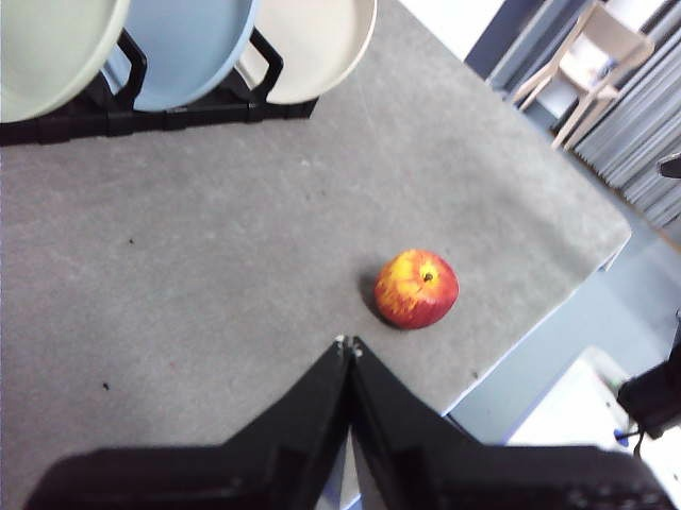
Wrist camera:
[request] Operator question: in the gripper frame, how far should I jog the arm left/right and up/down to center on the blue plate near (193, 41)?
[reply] left: 13.7 cm and up: 9.9 cm
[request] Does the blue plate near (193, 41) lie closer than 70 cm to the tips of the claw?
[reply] yes
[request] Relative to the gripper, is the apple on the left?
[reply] no
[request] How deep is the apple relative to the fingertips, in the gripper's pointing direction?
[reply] 27.1 cm
